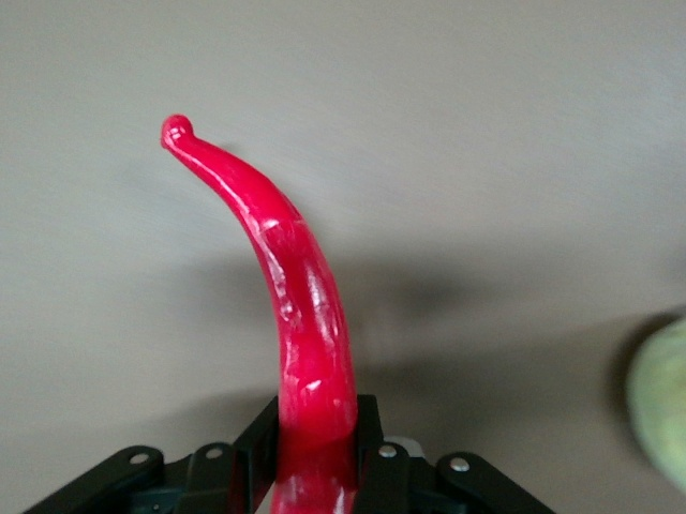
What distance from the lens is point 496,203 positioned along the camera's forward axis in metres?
0.180

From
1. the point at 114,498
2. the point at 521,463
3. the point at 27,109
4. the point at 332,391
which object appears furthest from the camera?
the point at 521,463

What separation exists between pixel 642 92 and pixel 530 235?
0.265ft

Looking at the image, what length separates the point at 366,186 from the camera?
0.577 feet

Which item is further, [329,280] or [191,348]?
[191,348]

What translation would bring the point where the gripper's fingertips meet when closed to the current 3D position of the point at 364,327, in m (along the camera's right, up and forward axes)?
(0.018, 0.034, 0.014)

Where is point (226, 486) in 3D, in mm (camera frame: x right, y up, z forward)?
(-27, -51, 93)

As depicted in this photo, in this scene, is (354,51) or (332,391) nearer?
(332,391)

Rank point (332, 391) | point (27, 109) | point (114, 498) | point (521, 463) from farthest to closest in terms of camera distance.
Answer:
1. point (521, 463)
2. point (27, 109)
3. point (332, 391)
4. point (114, 498)

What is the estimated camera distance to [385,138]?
176mm

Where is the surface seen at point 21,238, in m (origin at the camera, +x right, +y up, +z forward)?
(-0.132, 0.010, 0.168)

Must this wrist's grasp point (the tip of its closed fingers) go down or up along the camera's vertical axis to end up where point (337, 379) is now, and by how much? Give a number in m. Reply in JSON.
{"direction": "up", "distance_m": 0.025}

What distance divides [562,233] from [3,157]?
23.6cm

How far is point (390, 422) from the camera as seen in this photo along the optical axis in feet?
0.595

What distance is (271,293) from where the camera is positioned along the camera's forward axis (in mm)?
137

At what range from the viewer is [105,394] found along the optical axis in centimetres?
17.4

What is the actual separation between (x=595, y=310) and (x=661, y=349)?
28 mm

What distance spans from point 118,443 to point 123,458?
7.9 centimetres

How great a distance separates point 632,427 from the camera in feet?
0.624

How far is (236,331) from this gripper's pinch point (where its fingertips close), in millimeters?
50

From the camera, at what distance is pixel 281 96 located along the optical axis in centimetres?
17.2

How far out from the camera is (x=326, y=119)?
0.571 feet

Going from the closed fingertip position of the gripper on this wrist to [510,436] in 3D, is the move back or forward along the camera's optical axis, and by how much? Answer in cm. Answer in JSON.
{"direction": "forward", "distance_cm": 2.1}

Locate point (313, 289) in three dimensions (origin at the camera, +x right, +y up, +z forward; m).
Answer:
(-0.011, -0.009, 0.135)

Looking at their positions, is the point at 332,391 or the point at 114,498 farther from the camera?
the point at 332,391

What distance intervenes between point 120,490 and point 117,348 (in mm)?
88

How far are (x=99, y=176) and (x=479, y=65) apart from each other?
0.166 metres
